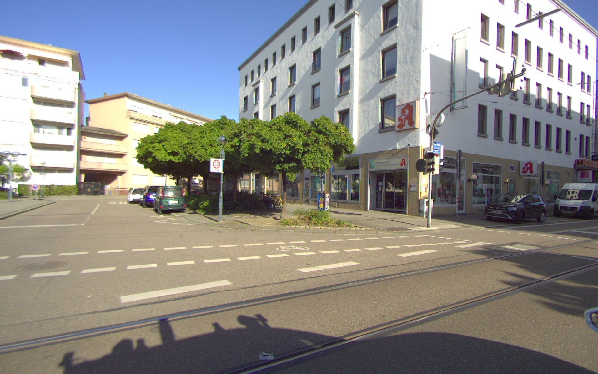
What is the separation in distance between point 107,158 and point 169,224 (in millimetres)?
44264

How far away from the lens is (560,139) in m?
28.4

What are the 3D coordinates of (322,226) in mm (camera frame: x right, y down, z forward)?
(917, 1511, 12094)

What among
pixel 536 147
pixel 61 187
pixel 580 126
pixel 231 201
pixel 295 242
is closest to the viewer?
pixel 295 242

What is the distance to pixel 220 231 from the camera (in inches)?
432

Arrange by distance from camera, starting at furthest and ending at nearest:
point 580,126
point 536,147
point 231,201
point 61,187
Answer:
point 61,187 → point 580,126 → point 536,147 → point 231,201

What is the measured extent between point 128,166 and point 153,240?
155ft

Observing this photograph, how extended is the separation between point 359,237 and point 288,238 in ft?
7.63

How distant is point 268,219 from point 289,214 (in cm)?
226

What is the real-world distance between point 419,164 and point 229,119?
433 inches

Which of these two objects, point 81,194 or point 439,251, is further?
point 81,194

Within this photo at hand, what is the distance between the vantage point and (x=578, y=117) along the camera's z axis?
31020 millimetres

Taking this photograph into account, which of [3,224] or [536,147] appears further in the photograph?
[536,147]

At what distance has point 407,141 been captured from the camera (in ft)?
60.6

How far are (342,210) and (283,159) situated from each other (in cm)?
690

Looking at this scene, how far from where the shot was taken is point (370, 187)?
21.6 meters

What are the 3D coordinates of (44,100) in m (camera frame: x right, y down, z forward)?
(-32.46, -10.65, 39.65)

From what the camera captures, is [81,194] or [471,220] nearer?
[471,220]

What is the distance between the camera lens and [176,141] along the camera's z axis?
18269mm

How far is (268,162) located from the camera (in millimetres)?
14315

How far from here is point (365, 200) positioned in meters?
21.4

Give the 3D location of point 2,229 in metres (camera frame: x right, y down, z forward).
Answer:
(-9.99, 1.39, 10.43)

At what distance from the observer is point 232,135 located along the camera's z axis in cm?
1438
